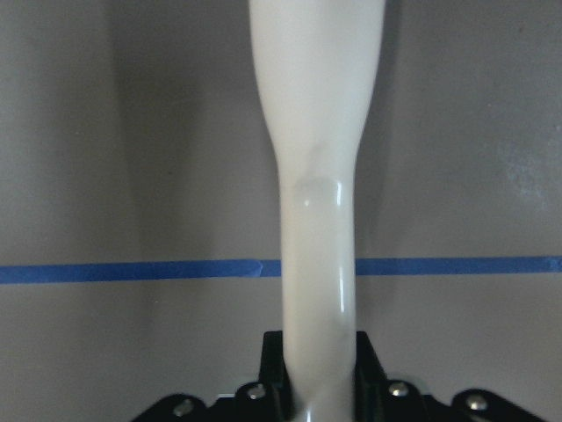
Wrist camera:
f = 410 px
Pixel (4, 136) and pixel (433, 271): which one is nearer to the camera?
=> Pixel (4, 136) is nearer.
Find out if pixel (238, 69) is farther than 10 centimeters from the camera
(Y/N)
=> Y
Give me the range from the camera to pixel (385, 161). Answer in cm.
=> About 18.6 centimeters.
